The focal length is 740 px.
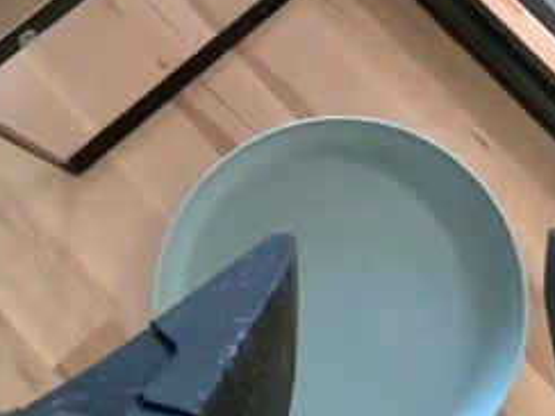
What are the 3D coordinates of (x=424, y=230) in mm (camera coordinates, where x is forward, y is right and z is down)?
(394, 80, 12)

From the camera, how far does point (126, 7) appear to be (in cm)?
41.8

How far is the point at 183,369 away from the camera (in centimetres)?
6.8

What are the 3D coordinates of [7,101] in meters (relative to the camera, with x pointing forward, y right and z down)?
(0.413, -0.144, -0.059)

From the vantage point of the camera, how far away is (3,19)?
0.248 metres

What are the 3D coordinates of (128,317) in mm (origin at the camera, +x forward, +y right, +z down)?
(395, -75, 55)

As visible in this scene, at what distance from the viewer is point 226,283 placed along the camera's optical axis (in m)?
0.087

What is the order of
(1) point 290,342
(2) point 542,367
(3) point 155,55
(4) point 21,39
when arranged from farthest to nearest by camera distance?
(3) point 155,55 > (2) point 542,367 > (4) point 21,39 > (1) point 290,342

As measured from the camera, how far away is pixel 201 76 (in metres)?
0.411

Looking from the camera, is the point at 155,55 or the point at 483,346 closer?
the point at 483,346

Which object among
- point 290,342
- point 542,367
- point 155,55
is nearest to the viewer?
point 290,342

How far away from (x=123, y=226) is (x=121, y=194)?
0.017 meters

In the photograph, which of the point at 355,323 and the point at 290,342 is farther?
the point at 355,323

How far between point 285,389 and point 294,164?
0.308m

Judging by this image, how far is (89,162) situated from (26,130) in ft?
0.130

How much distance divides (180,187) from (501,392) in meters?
0.195

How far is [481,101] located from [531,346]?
0.136 metres

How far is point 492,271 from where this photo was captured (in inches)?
15.04

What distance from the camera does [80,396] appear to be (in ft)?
0.208

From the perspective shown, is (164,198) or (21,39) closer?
(21,39)

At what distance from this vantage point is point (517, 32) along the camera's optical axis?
39.2 cm

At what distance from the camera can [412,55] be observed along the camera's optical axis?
409 millimetres

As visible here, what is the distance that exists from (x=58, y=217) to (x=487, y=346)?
9.24 inches
